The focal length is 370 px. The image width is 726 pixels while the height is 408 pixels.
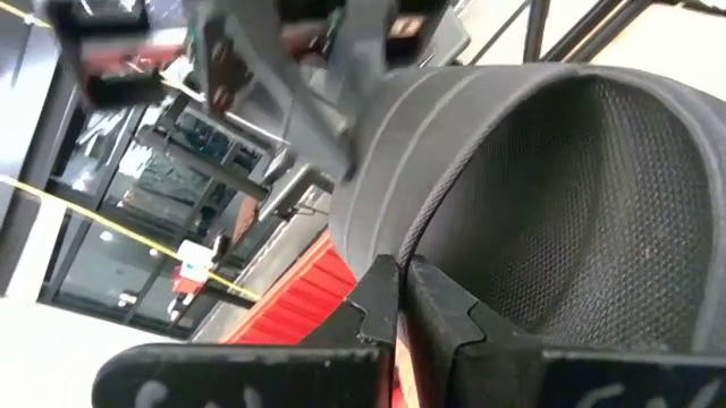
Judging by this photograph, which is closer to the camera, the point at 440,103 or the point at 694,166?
the point at 694,166

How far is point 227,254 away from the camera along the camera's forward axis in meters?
2.212

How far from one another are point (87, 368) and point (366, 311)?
5331 millimetres

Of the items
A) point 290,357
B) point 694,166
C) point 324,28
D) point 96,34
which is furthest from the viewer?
point 324,28

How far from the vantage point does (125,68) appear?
0.511 ft

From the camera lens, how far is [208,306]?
15.223 ft

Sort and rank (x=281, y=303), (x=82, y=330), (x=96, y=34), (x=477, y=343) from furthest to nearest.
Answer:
(x=82, y=330) → (x=281, y=303) → (x=96, y=34) → (x=477, y=343)

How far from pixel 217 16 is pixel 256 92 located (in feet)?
0.120

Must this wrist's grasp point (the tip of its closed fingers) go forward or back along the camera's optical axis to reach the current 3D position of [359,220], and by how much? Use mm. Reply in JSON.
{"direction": "forward", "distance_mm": 27}

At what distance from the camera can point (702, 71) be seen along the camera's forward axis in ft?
1.403

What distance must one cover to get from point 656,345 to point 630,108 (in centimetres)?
6.6

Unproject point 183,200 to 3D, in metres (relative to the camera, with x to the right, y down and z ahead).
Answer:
(-2.023, -0.085, 4.034)

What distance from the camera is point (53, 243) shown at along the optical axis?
391.7cm

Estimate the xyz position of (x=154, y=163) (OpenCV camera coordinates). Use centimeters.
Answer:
(-220.4, -45.8, 379.7)

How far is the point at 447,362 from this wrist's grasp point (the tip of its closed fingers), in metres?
0.047

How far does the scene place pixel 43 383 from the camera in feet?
12.008

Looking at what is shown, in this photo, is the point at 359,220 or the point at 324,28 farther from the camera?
the point at 324,28

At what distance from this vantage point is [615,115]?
0.110m

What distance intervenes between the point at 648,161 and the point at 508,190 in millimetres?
44

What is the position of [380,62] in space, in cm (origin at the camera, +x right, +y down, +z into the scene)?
(0.7, -6.7, 17.0)

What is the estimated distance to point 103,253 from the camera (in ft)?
13.729

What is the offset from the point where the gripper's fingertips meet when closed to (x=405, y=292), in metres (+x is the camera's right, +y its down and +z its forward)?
(0.000, 0.002, -0.018)

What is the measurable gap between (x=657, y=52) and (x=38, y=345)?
5404 millimetres

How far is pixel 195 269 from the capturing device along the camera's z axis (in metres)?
2.322

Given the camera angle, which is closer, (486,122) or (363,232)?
(486,122)

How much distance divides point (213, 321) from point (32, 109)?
2.788 m

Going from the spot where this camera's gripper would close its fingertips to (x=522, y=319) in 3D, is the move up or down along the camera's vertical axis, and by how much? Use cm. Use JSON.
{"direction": "down", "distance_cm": 1.9}
